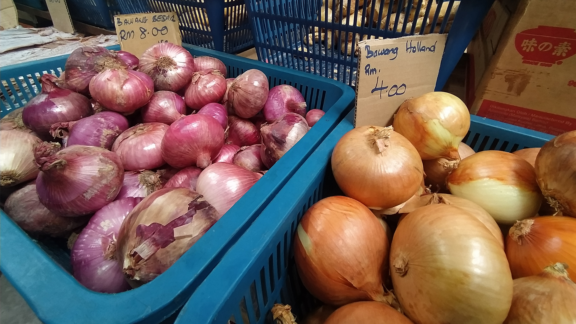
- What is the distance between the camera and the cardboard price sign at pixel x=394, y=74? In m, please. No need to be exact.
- 0.36 m.
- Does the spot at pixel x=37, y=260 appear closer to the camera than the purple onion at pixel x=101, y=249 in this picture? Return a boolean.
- True
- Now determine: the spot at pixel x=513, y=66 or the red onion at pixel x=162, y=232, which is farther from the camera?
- The spot at pixel x=513, y=66.
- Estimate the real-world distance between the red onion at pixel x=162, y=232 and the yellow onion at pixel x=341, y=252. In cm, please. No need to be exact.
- 13 cm.
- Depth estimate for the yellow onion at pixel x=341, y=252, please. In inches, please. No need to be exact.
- 10 in.
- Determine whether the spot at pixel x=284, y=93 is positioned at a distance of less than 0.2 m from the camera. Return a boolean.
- False
